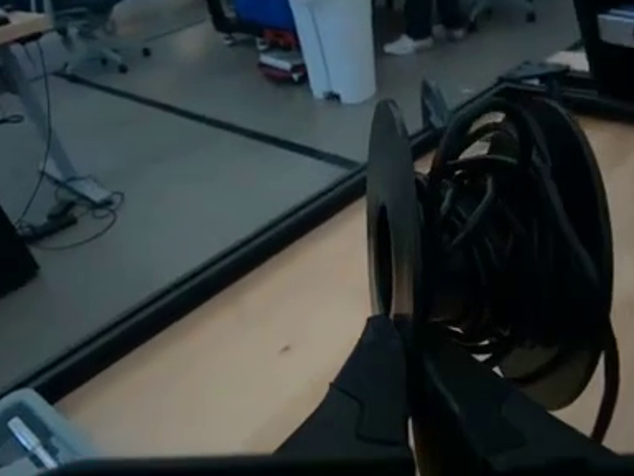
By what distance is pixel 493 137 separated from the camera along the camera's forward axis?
121 millimetres

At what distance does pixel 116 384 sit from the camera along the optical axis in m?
0.363

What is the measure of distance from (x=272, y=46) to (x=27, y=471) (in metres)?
3.504

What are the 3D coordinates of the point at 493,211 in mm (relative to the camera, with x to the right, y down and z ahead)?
(37, -6, 110)

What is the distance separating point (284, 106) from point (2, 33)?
136.7 cm

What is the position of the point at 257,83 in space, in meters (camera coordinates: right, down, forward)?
(-0.363, -0.966, 3.414)

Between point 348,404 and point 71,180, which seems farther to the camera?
point 71,180

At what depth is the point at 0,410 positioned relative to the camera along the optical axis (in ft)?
1.078

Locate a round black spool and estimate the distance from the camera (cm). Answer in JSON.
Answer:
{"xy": [503, 244], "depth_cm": 11.1}

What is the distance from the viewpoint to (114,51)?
4.241m

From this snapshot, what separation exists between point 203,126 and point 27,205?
952 mm

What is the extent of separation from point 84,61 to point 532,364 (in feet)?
15.881

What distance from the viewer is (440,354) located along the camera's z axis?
0.284 feet

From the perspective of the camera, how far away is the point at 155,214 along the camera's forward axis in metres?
2.246

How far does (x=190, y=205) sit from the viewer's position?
2255 mm

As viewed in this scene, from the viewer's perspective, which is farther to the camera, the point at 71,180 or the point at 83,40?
the point at 83,40

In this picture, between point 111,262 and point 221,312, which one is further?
point 111,262

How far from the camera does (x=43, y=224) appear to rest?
2311 mm
